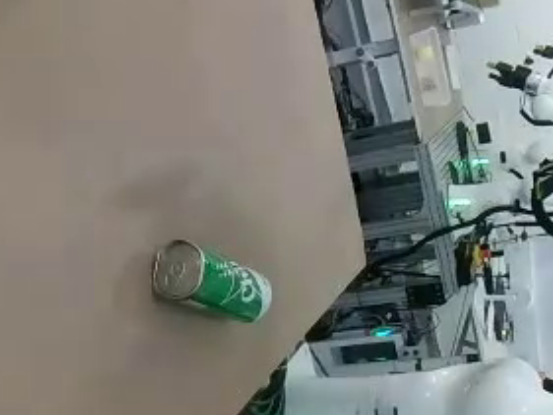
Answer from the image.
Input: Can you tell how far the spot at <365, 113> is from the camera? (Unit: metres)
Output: 3.24 metres
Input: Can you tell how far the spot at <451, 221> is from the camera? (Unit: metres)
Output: 2.34 metres
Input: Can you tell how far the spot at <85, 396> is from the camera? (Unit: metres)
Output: 0.49 metres
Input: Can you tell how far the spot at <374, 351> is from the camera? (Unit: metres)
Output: 2.64 metres
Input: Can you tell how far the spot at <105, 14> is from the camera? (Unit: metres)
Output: 0.60 metres
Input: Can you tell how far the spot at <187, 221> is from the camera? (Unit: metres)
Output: 0.67 metres
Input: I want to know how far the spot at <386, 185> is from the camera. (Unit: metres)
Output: 2.79 metres
